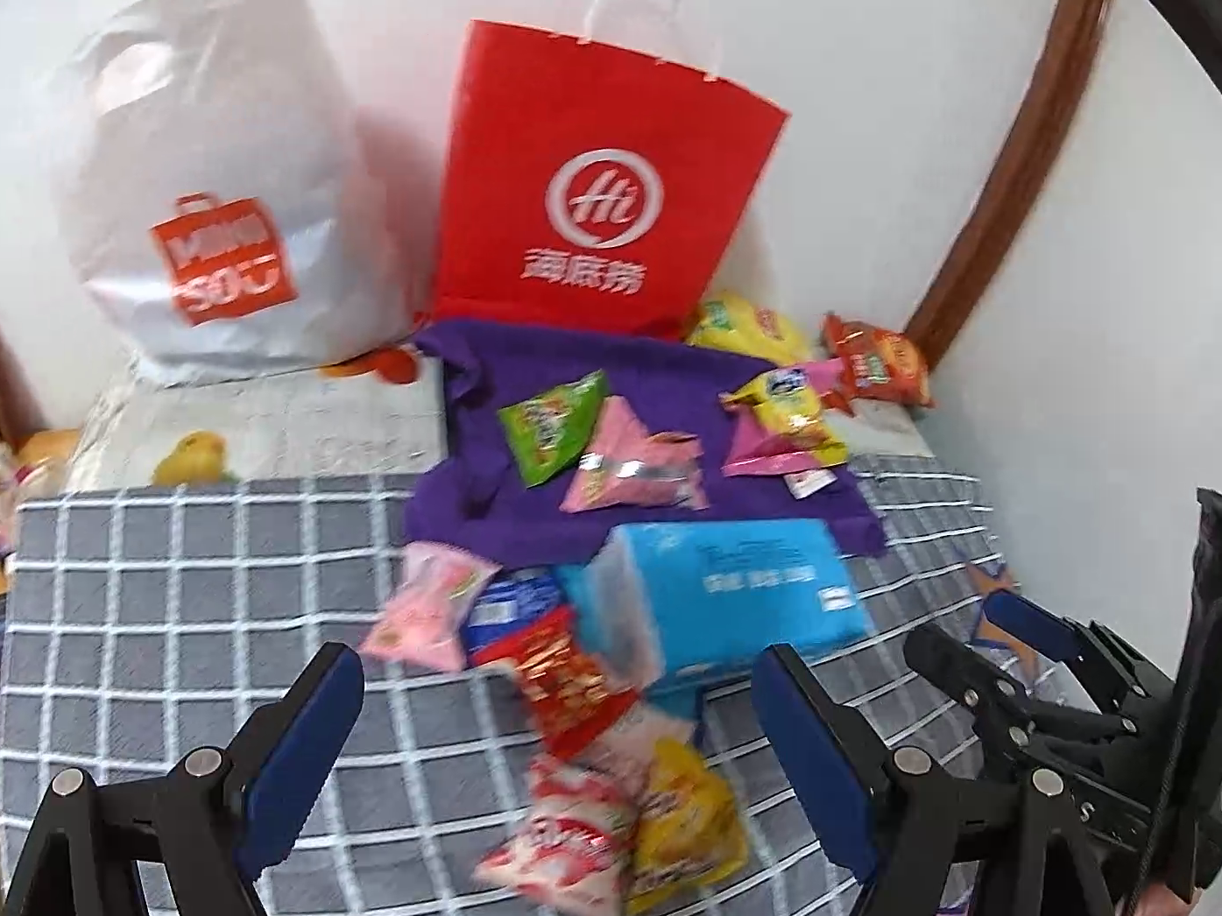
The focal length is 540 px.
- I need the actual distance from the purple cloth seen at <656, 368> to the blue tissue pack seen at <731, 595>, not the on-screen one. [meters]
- 0.258 meters
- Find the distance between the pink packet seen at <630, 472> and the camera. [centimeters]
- 33.7 centimeters
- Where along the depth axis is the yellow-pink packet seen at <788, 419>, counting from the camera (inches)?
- 14.7 inches
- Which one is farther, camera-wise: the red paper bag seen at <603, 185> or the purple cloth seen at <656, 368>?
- the purple cloth
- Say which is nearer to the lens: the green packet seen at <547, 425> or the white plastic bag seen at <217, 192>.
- the white plastic bag
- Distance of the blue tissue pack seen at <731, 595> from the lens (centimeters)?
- 26.9 centimeters
